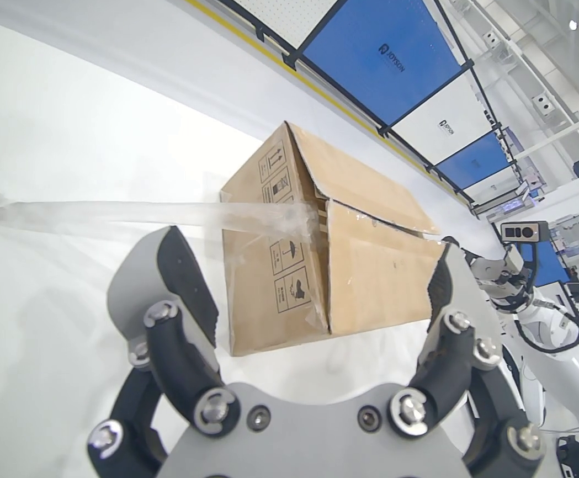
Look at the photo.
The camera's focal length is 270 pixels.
Can you tell if the point at column 63, row 193 is more than 16 centimetres away from the camera?
Options: Yes | No
Yes
The point at column 335, row 356 and the box at column 336, row 256: which one is nearer to the camera?
Options: the point at column 335, row 356 | the box at column 336, row 256
the box at column 336, row 256
Quick one: depth of the point at column 51, row 65?
Options: 31.9 centimetres | 18.8 centimetres
31.9 centimetres
